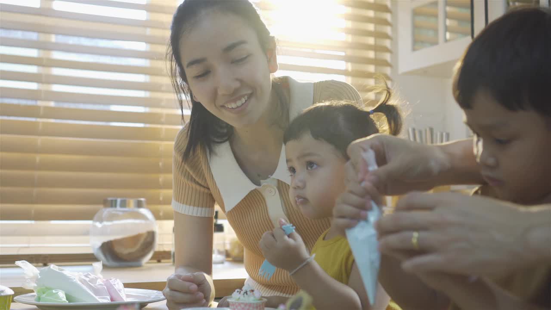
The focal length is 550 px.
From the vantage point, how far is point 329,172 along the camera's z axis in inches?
47.9

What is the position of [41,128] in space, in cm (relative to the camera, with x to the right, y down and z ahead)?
(-101, -11, 234)

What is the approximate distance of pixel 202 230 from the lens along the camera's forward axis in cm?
156

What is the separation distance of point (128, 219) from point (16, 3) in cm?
107

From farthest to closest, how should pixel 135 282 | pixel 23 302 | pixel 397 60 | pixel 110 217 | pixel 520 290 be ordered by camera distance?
pixel 397 60 > pixel 110 217 > pixel 135 282 > pixel 23 302 > pixel 520 290

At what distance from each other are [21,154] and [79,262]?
54 centimetres

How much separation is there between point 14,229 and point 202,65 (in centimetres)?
148

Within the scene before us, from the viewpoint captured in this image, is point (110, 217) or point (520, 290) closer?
point (520, 290)

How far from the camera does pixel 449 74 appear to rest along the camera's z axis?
2.89 metres

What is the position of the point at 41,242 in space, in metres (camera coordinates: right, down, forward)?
(-1.02, 0.38, 2.39)

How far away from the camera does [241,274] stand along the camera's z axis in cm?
192

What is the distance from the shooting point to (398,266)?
0.83m

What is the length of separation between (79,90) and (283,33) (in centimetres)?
102

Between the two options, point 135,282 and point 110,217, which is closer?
point 135,282

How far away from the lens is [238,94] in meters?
1.29

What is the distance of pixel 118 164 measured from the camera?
2.42 metres

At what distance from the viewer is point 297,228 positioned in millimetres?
1448

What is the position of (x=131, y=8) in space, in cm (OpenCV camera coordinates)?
(-65, -66, 246)

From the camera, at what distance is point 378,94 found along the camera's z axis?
2963mm

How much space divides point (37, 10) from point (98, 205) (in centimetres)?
88

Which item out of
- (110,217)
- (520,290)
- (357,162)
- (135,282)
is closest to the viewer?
(520,290)

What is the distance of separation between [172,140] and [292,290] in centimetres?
128

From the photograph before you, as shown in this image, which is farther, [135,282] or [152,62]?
[152,62]
